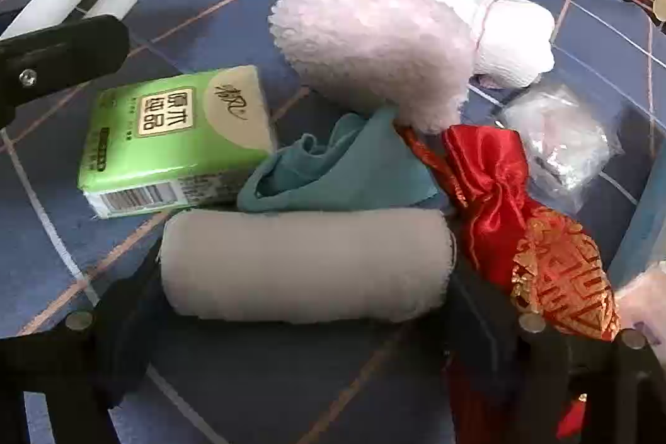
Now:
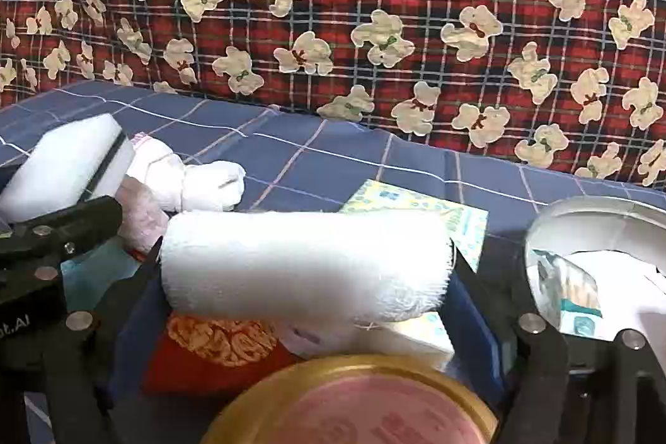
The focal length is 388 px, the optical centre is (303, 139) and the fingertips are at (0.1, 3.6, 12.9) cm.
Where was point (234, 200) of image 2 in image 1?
[548, 67]
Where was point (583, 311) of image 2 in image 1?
out of view
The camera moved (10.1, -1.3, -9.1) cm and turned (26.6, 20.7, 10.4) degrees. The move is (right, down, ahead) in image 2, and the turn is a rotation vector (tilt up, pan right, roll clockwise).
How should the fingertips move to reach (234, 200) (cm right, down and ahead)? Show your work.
In image 1: (548, 67)
Lens distortion: too large to triangulate
Depth by eye ~ 27.4 cm
Right of the camera = (x - centre x) * depth / focal length = (234 - 303) * 27.4 / 388 = -4.9 cm
Down from the camera = (y - centre y) * depth / focal length = (200 - 139) * 27.4 / 388 = 4.3 cm
From the fingertips = (right, down, depth) - fingertips = (-4.9, 4.3, 27.4) - (0.1, 3.6, 12.9) = (-5.0, 0.7, 14.5) cm
Is that point where the fingertips would close? no
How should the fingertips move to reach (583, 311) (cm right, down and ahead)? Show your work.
In image 1: out of view, so can't triangulate
Depth by eye ~ 15.3 cm
Right of the camera ~ 15.1 cm
Down from the camera ~ 9.3 cm
From the fingertips = (right, down, depth) - fingertips = (15.1, 9.3, 15.3) - (0.1, 3.6, 12.9) = (15.0, 5.7, 2.4) cm
Is that point where the fingertips would close? no
